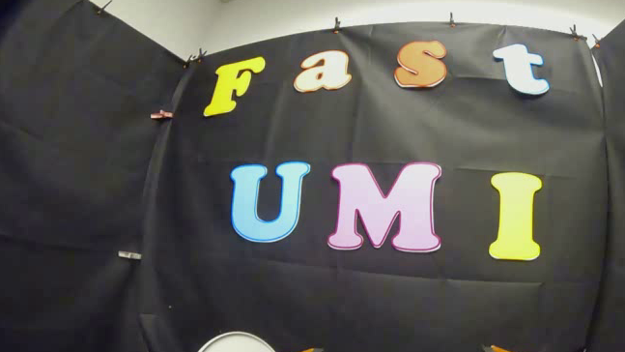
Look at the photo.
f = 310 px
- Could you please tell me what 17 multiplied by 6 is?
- 102
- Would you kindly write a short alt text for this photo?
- Colourful cut-out letters spelling "Fast UMI" hang on a black cloth backdrop.
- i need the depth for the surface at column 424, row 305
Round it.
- Somewhere near 83 cm.
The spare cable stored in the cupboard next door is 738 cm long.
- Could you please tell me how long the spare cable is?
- 738 cm
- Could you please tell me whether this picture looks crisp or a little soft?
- A little soft
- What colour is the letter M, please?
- The letter M is light purple with a darker purple edge.
